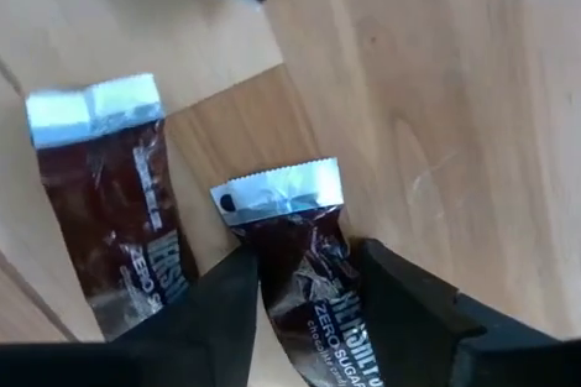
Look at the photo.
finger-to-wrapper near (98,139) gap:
0.061 metres
